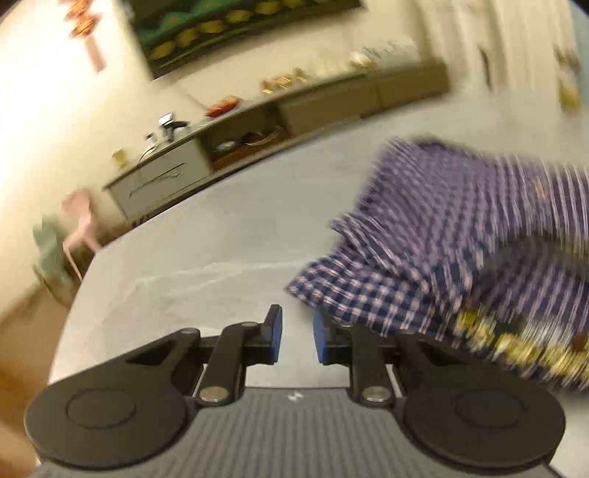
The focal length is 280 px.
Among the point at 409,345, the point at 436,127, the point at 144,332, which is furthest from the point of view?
the point at 436,127

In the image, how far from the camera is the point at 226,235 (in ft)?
1.224

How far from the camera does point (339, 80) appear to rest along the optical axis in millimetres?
1356

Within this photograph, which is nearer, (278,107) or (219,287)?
(219,287)

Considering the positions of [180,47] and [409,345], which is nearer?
[409,345]

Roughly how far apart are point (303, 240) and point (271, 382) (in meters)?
0.163

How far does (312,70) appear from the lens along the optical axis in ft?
4.818

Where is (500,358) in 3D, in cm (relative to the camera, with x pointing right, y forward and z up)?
(14.2, 14.4, -7.6)

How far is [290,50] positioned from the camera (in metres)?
1.453

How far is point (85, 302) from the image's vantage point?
0.386 metres

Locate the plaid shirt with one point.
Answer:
(459, 235)

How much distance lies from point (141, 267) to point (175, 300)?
146 mm

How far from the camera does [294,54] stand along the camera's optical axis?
1.475 m

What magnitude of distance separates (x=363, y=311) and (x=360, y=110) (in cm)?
157.8

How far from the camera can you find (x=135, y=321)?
0.986 feet

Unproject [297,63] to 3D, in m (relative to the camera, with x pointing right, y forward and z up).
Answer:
(-0.006, 1.520, 1.242)

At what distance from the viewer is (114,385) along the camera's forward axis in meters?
0.055

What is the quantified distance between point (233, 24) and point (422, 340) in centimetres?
181.1
